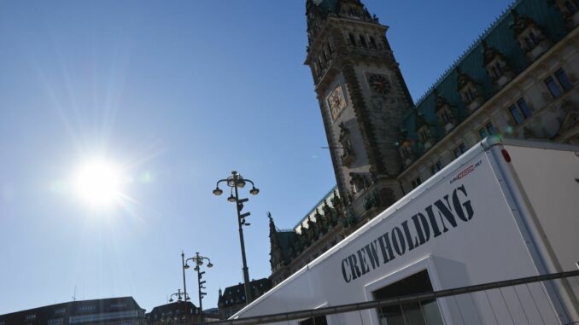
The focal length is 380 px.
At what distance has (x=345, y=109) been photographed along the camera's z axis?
150 ft

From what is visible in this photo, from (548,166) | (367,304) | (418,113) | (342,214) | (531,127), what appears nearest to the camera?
(367,304)

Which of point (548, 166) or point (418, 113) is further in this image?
point (418, 113)

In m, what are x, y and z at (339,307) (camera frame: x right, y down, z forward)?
(0.51, 1.49, 3.91)

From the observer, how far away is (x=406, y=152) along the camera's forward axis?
39.7 meters

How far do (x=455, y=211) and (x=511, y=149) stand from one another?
1205 mm

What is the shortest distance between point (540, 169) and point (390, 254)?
109 inches

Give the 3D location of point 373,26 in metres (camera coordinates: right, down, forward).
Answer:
(11.47, -18.51, 52.06)

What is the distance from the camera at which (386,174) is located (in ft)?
130

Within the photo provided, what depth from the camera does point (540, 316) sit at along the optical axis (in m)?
4.57

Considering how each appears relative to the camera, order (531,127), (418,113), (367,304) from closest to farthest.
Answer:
(367,304) → (531,127) → (418,113)

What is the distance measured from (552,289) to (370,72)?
4450 centimetres

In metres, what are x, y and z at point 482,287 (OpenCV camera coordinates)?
(2.40, 1.55, 4.75)

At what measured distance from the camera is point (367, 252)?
7566mm

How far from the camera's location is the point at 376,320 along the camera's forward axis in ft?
23.7

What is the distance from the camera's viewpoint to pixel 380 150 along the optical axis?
41406mm

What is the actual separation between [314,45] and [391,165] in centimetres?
2187

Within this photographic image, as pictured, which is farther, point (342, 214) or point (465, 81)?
point (342, 214)

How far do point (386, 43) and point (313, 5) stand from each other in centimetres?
1225

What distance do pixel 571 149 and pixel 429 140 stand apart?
31342 mm

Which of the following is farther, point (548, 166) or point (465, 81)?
point (465, 81)

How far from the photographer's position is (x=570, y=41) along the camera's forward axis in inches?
938

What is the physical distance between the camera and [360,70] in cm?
4644
